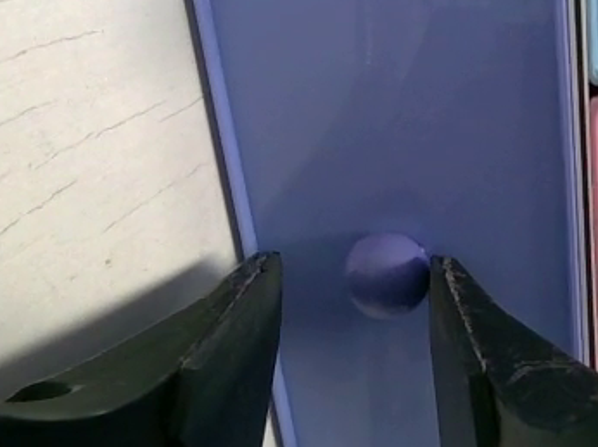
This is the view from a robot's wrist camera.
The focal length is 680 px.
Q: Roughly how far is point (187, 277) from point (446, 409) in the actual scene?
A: The straight-line distance between point (187, 277) and point (446, 409) is 62 mm.
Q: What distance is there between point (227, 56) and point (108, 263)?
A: Point (227, 56) and point (108, 263) are 51 mm apart.
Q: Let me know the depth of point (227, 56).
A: The picture puts point (227, 56) at a depth of 145 mm.
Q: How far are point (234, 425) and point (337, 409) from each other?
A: From point (234, 425) to point (337, 409) it is 65 mm.
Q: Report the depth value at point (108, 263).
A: The depth of point (108, 263) is 125 mm.
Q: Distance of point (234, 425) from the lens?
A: Seen from the camera, point (234, 425) lies at a depth of 109 mm.
